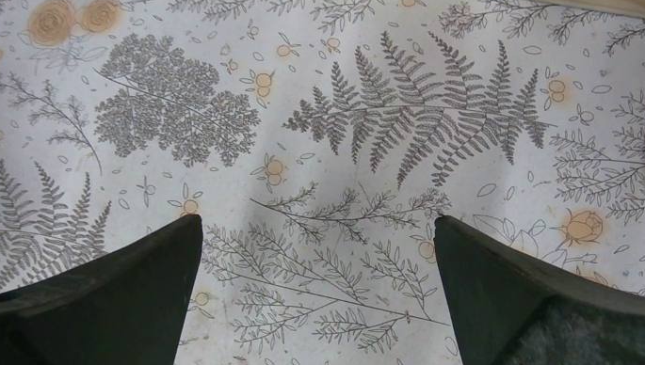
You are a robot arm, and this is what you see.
the spot at pixel x=624, y=288 depth from viewpoint ... 9 inches
the spot at pixel x=97, y=290-the spot at pixel x=588, y=21 closer to camera ... the spot at pixel x=97, y=290
the spot at pixel x=349, y=118 distance from viewpoint ... 10 inches
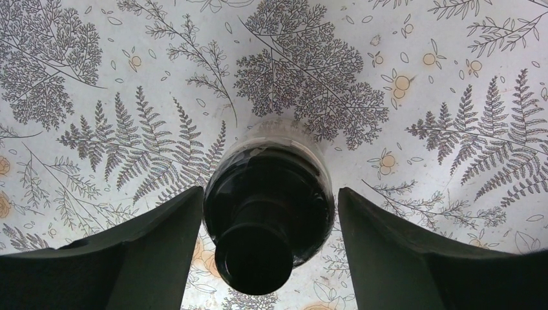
the spot at pixel x=444, y=219 depth from viewpoint ... 9 inches
the spot at pixel x=91, y=221-the spot at pixel x=198, y=33 closer to camera ... the spot at pixel x=198, y=33
the spot at pixel x=63, y=99 distance from viewpoint ... 9 inches
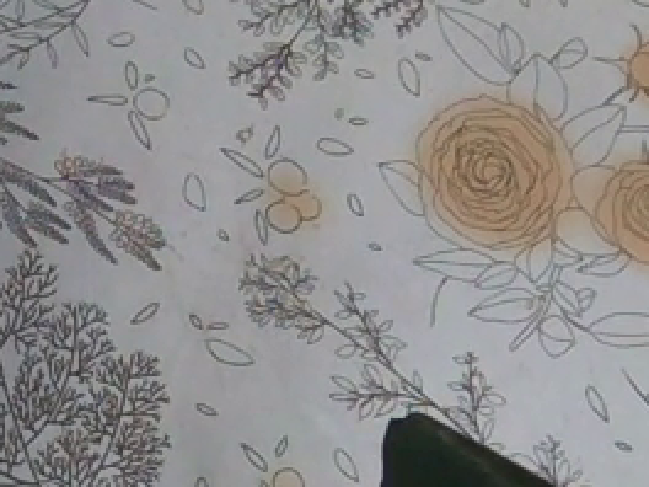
the spot at pixel x=416, y=89 depth from viewpoint ... 11 inches
the spot at pixel x=242, y=416-the spot at pixel x=591, y=6 closer to camera ... the spot at pixel x=242, y=416
the spot at pixel x=608, y=43 distance from viewpoint ... 12 inches
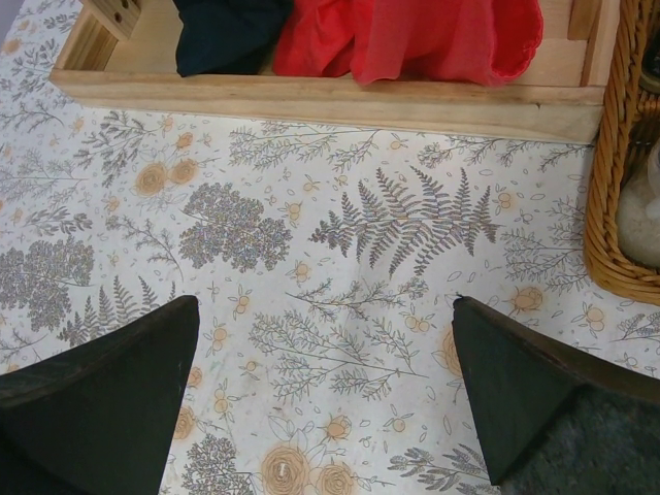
the spot at pixel x=248, y=362 depth from viewpoint ... 15 inches
the spot at pixel x=359, y=89-the spot at pixel x=11, y=195 closer to camera ... the spot at pixel x=359, y=89
the spot at pixel x=152, y=471 distance from viewpoint ... 4 inches
